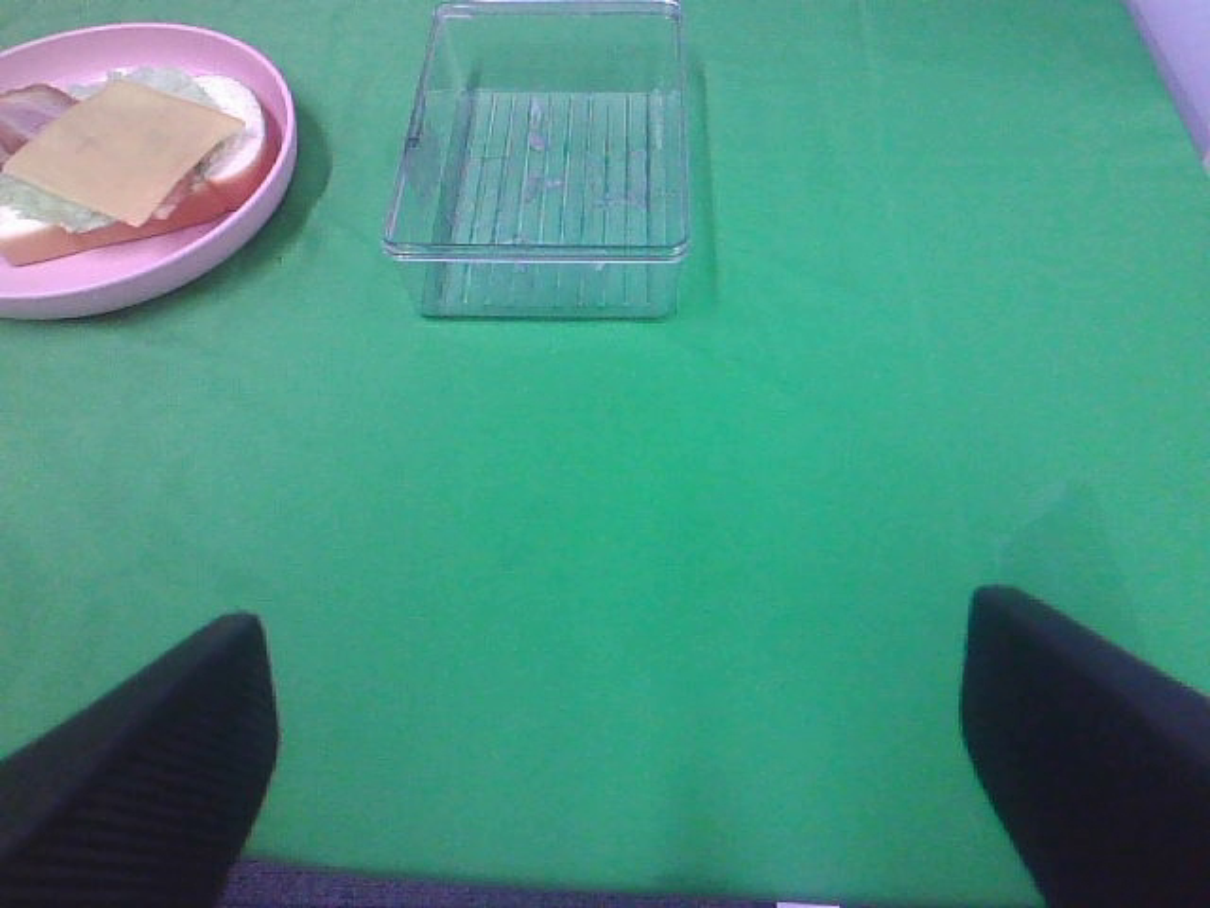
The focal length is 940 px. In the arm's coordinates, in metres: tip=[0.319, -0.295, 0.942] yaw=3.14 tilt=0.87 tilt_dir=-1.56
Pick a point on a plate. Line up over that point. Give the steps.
Plate: at (120, 275)
Where the gripper would land: (601, 836)
Offset right in the image ≈ -0.227 m
Offset up in the image ≈ 0.249 m
Image right, in the arm's axes = (cos(yaw), sin(yaw)) = (cos(3.14), sin(3.14)) = (-1.000, 0.002)
Image up, in the arm's axes = (-sin(yaw), cos(yaw)) = (-0.002, -1.000)
Move = offset right × image right + offset up × image up = -0.227 × (-1.000, 0.002) + 0.249 × (-0.002, -1.000) = (0.227, -0.249) m
Target = tip + move = (0.319, -0.295) + (0.227, -0.249) = (0.546, -0.544) m
Distance to move = √(0.227² + (-0.249)²) = 0.337 m
Already lined up (within 0.02 m)? 0.337 ≥ 0.02, so no
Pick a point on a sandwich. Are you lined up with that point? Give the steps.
Sandwich: at (48, 222)
Where the gripper would land: (601, 836)
Offset right in the image ≈ -0.258 m
Offset up in the image ≈ 0.269 m
Image right, in the arm's axes = (cos(yaw), sin(yaw)) = (cos(3.14), sin(3.14)) = (-1.000, 0.002)
Image up, in the arm's axes = (-sin(yaw), cos(yaw)) = (-0.002, -1.000)
Move = offset right × image right + offset up × image up = -0.258 × (-1.000, 0.002) + 0.269 × (-0.002, -1.000) = (0.257, -0.270) m
Target = tip + move = (0.319, -0.295) + (0.257, -0.270) = (0.576, -0.565) m
Distance to move = √(0.257² + (-0.270)²) = 0.373 m
Lined up (within 0.02 m)? 0.373 ≥ 0.02, so no
